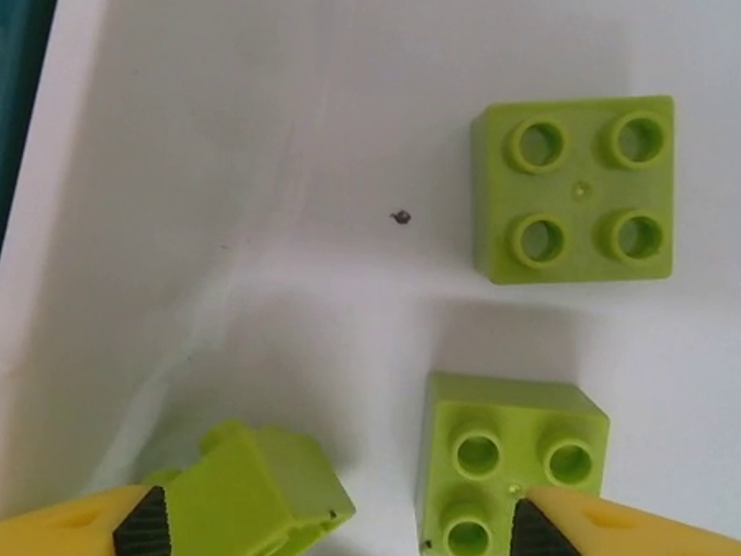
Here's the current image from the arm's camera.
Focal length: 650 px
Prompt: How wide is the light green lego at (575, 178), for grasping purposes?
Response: roughly 1.3 inches

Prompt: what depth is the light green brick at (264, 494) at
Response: roughly 4.2 inches

